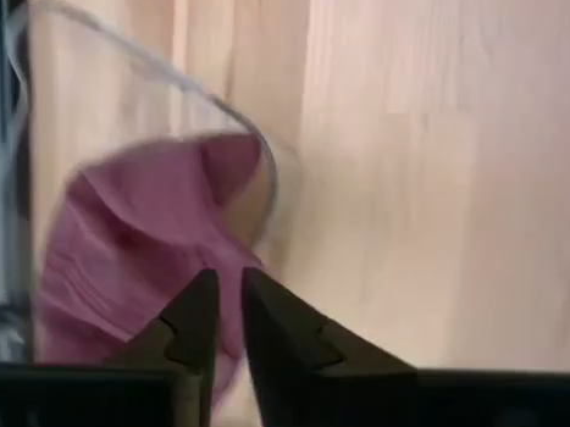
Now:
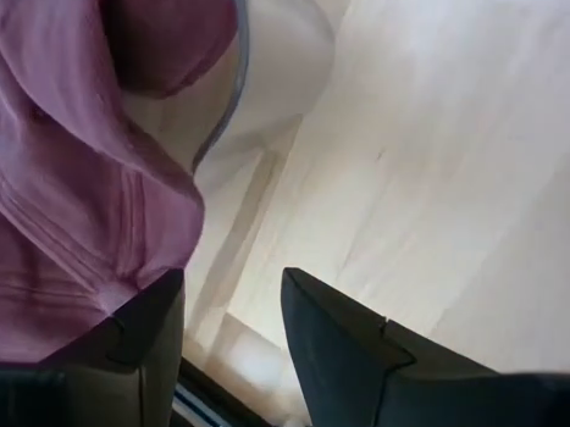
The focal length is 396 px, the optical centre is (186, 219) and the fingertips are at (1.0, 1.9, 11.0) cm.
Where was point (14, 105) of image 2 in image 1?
[106, 241]
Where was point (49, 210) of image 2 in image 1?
[147, 308]
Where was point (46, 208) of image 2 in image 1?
[145, 307]
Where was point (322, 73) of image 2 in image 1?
[298, 181]
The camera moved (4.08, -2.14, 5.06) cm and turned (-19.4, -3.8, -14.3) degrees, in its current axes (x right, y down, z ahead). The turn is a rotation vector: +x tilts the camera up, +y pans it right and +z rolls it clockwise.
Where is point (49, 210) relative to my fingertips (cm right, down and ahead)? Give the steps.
Same point in image 1: (147, 308)
Lens distortion: small
With the camera's turn undone = (147, 308) rotated by (19.4, 3.8, 14.3) degrees = (170, 165)
Parallax in x = 170 - 49 = 121 px
Pixels from centre = 170 - 186 = -16 px
Depth = (focal length * move right - pixels from centre * move ahead) / parallax = (396 * 4.08 - (-16) * 5.06) / 121 = (1615.68 - (-80.96)) / 121 = 1696.64 / 121 = 14.0 cm
Right of the camera = (x - centre x) * depth / focal length = (49 - 186) * 14.0 / 396 = -4.8 cm
Down from the camera = (y - centre y) * depth / focal length = (210 - 219) * 14.0 / 396 = -0.3 cm
From the fingertips = (right, down, depth) - fingertips = (-4.8, -0.3, 14.0) - (1.0, 1.9, 11.0) = (-5.8, -2.2, 3.0) cm
Is that point where the fingertips would close? no
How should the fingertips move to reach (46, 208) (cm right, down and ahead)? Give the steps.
Same point in image 1: (145, 307)
Lens distortion: small
With the camera's turn undone = (145, 307) rotated by (19.4, 3.8, 14.3) degrees = (168, 163)
Parallax in x = 168 - 46 = 122 px
Pixels from centre = 168 - 186 = -18 px
Depth = (focal length * move right - pixels from centre * move ahead) / parallax = (396 * 4.08 - (-18) * 5.06) / 122 = (1615.68 - (-91.08)) / 122 = 1706.76 / 122 = 14.0 cm
Right of the camera = (x - centre x) * depth / focal length = (46 - 186) * 14.0 / 396 = -4.9 cm
Down from the camera = (y - centre y) * depth / focal length = (208 - 219) * 14.0 / 396 = -0.4 cm
From the fingertips = (right, down, depth) - fingertips = (-4.9, -0.4, 14.0) - (1.0, 1.9, 11.0) = (-5.9, -2.3, 3.0) cm
Is that point where the fingertips would close? no
